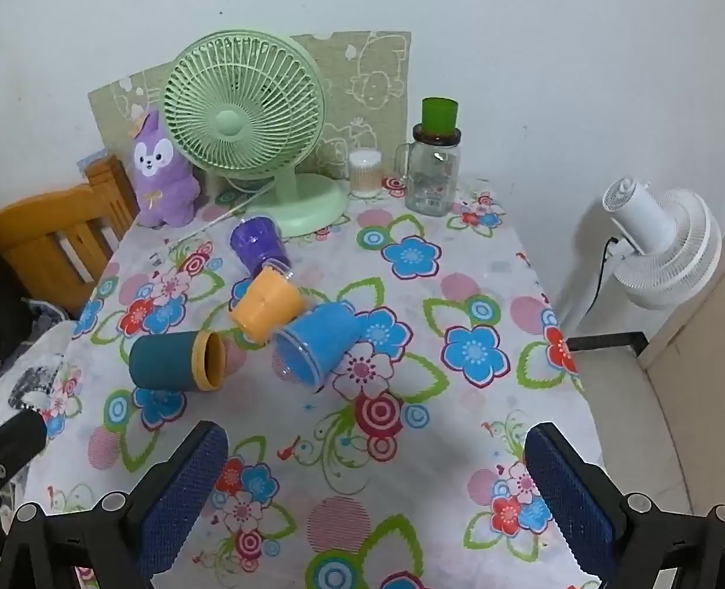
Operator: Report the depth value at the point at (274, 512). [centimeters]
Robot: It's 28.4 centimeters away.
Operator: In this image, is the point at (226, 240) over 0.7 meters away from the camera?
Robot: no
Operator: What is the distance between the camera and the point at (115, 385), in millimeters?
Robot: Its depth is about 378 millimeters.
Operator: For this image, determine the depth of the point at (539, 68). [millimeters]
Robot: Around 499 millimeters.
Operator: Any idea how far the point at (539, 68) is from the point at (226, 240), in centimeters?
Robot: Close to 63.1 centimeters.
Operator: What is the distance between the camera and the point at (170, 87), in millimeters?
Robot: Around 343 millimeters.
